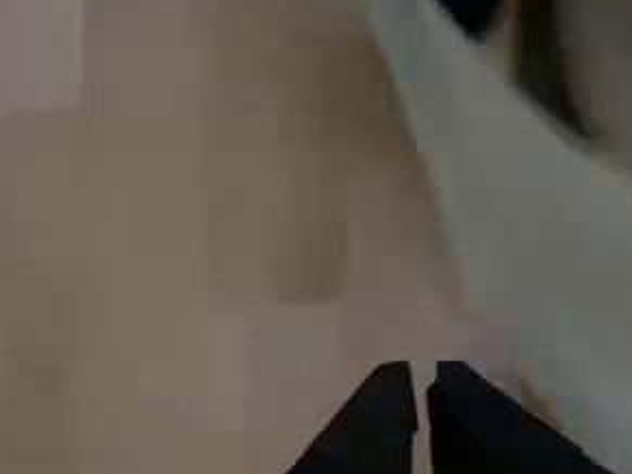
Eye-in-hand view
How far does point <266, 248> lie from the point of view of this shot?
Around 0.219 meters

Find which of point <511, 392> and point <259, 77> lies farther from the camera.
Point <259, 77>

What distance is point <409, 120> from the camera at?
Around 0.216 meters

Estimate the distance from the camera to point <283, 470>.
Around 0.202 meters

